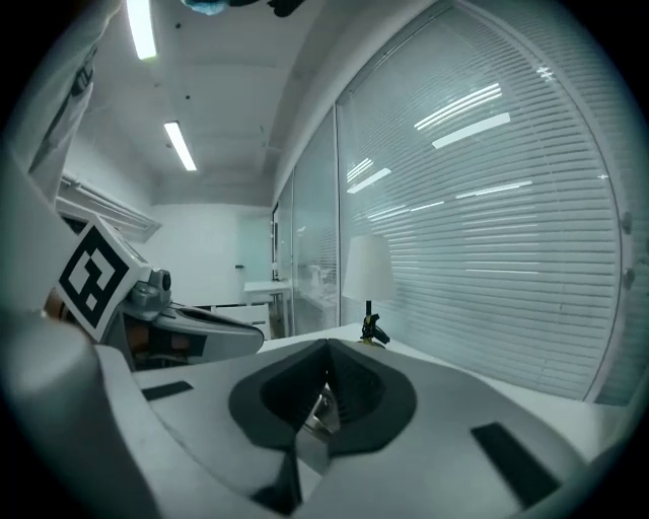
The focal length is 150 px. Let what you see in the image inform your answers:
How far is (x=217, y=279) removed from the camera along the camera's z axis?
3.13 metres

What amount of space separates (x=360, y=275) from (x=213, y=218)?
3959mm

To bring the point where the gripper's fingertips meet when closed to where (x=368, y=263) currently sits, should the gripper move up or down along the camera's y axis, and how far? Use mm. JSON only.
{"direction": "up", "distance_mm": 49}

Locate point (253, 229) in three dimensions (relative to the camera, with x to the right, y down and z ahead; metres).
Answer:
(-1.774, -0.785, 3.495)

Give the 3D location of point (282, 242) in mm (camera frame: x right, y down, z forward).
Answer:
(-738, -323, 2547)

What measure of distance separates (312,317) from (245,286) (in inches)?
52.51

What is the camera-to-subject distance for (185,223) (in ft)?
9.06

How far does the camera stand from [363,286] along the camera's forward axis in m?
0.40

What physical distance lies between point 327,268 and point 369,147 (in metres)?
0.80

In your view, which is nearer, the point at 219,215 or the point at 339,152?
the point at 339,152

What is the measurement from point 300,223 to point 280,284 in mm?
1200

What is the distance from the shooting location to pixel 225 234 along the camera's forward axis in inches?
126.30

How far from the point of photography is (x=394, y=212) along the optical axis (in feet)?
1.88

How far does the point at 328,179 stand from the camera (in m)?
1.06

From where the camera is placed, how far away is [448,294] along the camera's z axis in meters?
0.39

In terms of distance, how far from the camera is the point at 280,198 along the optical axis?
2792mm

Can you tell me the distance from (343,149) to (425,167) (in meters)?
0.65

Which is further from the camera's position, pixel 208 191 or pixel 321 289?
pixel 208 191

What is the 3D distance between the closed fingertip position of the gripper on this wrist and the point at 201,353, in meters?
0.10

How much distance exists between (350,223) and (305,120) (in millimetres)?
1692

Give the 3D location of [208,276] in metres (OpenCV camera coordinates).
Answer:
(-2.713, 0.336, 3.036)

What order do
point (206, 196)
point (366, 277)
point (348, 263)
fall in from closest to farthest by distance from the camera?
point (366, 277) → point (348, 263) → point (206, 196)

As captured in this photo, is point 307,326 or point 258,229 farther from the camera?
point 258,229

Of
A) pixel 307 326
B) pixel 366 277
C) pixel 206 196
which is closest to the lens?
pixel 366 277

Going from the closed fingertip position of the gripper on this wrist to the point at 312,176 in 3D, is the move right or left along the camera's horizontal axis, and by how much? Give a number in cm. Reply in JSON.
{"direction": "left", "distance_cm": 11.4}

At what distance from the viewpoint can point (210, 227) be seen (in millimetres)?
3044

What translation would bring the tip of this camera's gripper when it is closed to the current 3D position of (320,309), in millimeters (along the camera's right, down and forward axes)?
(-32, 340, 1113)
